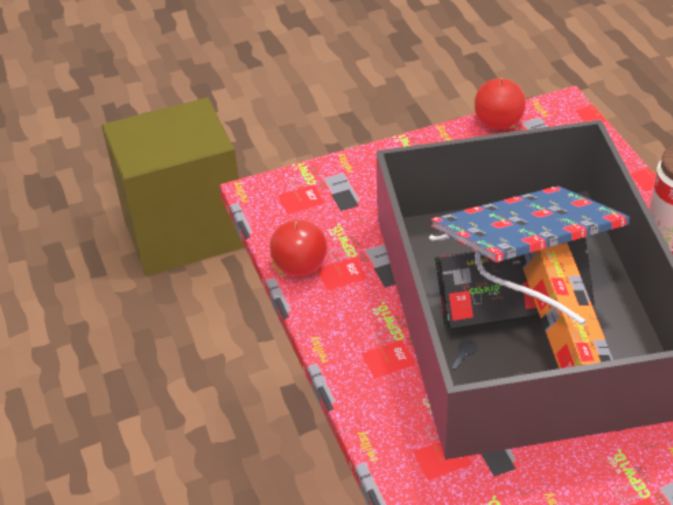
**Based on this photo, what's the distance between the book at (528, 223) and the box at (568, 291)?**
0.1 m.

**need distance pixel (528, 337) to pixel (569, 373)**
0.2 m.

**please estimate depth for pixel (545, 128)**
1.5 m.

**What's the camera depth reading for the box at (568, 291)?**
1.3 m.

